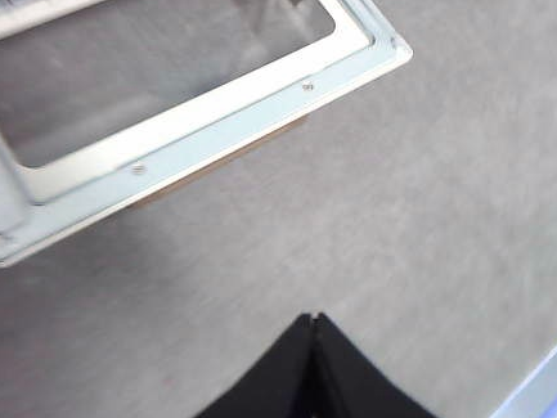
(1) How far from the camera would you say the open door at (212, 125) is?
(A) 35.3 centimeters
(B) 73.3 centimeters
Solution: (A)
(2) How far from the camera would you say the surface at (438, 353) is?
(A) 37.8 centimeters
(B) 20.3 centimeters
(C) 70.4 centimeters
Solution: (A)
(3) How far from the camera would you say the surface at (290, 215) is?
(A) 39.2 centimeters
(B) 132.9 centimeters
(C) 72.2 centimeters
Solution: (A)
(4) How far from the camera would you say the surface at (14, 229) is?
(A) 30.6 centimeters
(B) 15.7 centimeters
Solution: (A)
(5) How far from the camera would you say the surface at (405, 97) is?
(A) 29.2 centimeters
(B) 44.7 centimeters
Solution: (B)
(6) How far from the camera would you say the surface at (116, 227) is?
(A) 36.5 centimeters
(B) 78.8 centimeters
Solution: (A)
